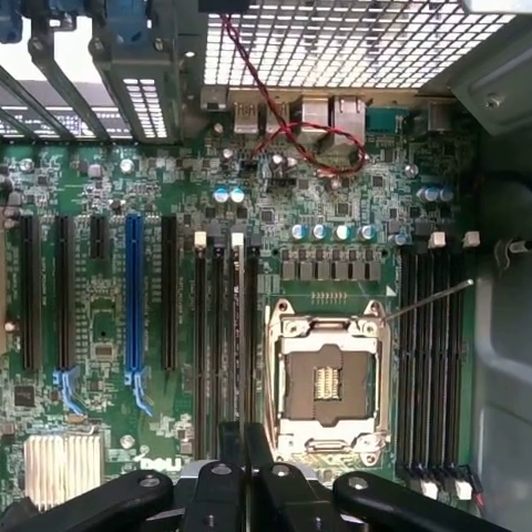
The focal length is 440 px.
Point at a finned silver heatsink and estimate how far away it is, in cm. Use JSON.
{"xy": [62, 466], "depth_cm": 25.5}
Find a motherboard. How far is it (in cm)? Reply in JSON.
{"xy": [106, 212], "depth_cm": 25.9}
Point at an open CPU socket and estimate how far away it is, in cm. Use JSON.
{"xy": [327, 378], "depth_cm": 26.3}
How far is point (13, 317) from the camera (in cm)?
25.7
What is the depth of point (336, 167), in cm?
26.0
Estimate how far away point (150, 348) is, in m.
0.262
